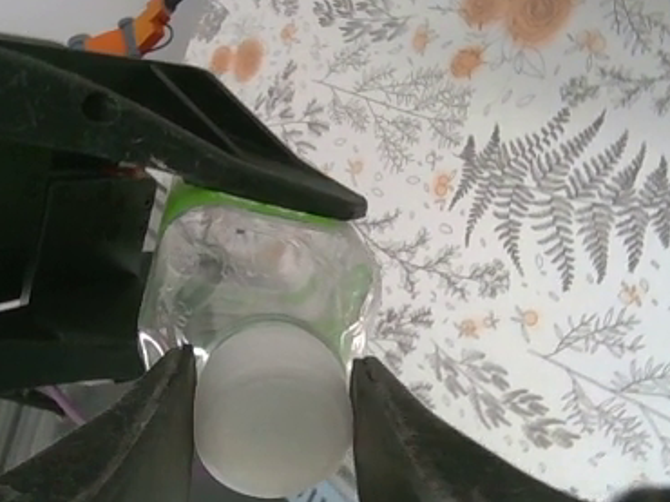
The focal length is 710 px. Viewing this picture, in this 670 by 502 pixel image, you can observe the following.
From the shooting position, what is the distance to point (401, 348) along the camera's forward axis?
19.20 inches

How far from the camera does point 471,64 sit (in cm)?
47.5

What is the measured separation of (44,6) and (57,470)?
688mm

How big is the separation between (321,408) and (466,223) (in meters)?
0.34

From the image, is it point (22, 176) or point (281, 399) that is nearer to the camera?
point (281, 399)

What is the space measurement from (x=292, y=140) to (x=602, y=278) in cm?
28.3

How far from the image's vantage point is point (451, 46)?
0.49 meters

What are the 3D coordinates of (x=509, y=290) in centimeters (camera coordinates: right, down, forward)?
(10.5, 2.4, 43.7)

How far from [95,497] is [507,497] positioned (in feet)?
0.14

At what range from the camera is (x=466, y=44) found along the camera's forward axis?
481mm

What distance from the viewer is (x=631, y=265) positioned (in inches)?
15.36

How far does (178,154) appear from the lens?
18.9cm

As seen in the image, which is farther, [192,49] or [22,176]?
[192,49]

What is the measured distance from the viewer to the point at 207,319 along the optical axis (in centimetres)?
16.3

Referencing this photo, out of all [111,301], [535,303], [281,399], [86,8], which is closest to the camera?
[281,399]

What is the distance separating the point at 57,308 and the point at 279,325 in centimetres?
10.4

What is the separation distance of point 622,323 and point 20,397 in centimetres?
66.9

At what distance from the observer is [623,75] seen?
1.330ft

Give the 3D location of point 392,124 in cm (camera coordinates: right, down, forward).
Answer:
(4.0, -9.0, 51.6)

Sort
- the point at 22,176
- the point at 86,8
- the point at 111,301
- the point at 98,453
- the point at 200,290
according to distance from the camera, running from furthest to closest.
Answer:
the point at 86,8 > the point at 111,301 > the point at 22,176 > the point at 200,290 > the point at 98,453

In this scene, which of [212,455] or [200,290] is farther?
[200,290]

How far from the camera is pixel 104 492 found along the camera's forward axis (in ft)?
0.24

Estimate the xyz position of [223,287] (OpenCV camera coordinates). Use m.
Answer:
(-0.026, 0.009, 0.166)
